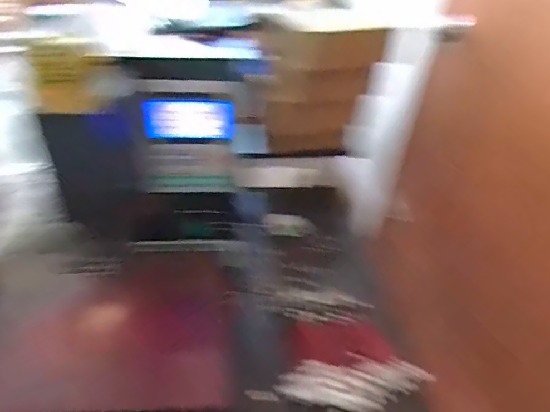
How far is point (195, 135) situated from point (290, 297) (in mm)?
287

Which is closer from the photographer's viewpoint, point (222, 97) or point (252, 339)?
point (222, 97)

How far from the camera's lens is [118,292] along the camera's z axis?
0.486m

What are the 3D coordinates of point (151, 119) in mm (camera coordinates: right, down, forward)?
(-147, -102, 487)

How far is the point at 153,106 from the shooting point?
469 mm

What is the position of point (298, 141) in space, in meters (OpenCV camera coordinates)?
(0.052, -0.143, 0.904)

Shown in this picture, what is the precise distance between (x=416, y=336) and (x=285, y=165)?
50.9cm

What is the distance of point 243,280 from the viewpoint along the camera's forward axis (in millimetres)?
608

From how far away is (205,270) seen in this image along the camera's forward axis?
567 millimetres

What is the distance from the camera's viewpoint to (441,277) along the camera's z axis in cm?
100.6

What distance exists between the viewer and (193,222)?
1.913 ft

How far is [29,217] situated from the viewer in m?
0.561

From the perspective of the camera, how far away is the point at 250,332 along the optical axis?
588 millimetres

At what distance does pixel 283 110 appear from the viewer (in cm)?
81.4

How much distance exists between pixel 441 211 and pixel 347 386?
69.1 cm

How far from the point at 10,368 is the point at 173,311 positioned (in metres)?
0.186

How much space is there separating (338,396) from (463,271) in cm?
59.9

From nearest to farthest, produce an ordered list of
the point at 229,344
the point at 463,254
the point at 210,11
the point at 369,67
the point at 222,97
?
the point at 222,97
the point at 229,344
the point at 210,11
the point at 369,67
the point at 463,254

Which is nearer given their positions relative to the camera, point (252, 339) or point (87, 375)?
point (87, 375)

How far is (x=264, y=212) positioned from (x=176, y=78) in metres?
0.430

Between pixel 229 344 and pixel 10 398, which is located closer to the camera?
pixel 10 398

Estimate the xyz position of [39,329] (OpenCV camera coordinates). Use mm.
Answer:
(-271, 142, 472)

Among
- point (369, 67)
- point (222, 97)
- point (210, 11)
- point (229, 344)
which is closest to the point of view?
point (222, 97)
